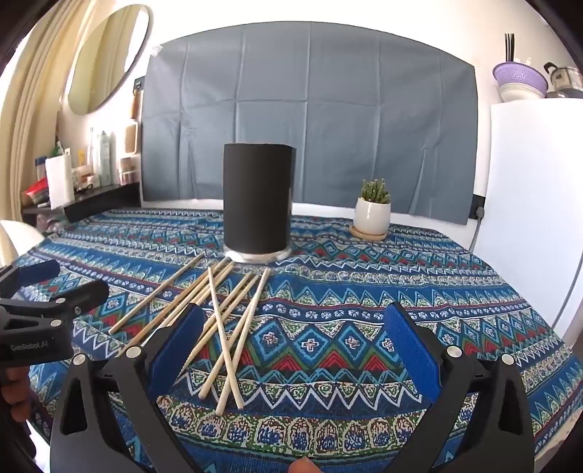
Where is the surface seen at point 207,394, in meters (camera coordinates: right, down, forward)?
(-0.057, 0.104, 0.120)

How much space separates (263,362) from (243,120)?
0.619 m

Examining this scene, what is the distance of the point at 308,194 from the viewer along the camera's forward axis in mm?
637

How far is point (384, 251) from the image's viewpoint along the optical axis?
1.242ft

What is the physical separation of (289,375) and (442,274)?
11.55 inches

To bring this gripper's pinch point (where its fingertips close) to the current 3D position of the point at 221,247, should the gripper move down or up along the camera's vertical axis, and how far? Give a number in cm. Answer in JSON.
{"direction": "up", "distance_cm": 2.7}

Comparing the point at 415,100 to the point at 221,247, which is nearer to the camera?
the point at 221,247

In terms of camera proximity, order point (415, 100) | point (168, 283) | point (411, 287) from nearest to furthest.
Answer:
point (168, 283) < point (411, 287) < point (415, 100)

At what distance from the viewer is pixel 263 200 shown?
29.0cm

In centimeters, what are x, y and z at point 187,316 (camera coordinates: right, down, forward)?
(-4.7, 3.4, 9.0)

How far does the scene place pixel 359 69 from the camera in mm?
484

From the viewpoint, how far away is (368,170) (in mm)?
593

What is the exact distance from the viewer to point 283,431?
9.9 centimetres

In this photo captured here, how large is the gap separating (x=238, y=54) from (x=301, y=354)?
0.757 meters

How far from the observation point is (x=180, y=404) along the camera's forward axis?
0.349 feet

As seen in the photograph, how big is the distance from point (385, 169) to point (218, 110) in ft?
1.715

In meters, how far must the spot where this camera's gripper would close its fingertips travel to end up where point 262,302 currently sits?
0.105

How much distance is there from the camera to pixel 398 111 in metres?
0.517

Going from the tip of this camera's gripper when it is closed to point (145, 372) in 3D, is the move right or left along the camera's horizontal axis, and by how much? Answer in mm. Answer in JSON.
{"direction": "left", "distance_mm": 50}

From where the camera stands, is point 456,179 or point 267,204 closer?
point 267,204

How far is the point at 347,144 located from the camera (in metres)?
0.572

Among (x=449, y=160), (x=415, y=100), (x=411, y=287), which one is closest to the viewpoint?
(x=411, y=287)

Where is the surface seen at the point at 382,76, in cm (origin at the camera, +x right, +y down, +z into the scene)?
(27.0, -48.7, 48.2)

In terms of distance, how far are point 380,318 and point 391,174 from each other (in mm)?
511

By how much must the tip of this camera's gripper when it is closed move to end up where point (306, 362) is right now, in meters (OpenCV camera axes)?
(0.011, 0.058, 0.028)

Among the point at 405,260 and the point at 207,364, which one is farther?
the point at 405,260

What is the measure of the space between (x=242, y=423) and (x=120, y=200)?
765 mm
